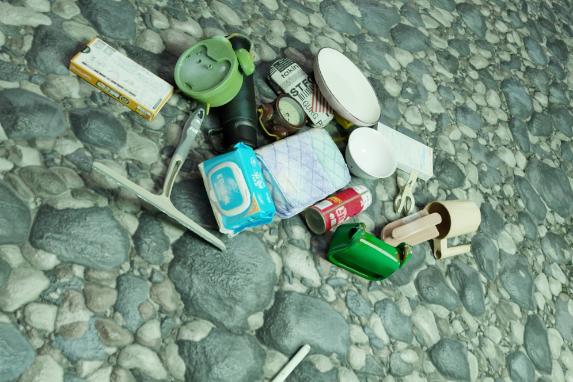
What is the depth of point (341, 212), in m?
0.974
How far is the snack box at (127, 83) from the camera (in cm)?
90.5
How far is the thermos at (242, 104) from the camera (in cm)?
98.8
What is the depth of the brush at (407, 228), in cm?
107.0
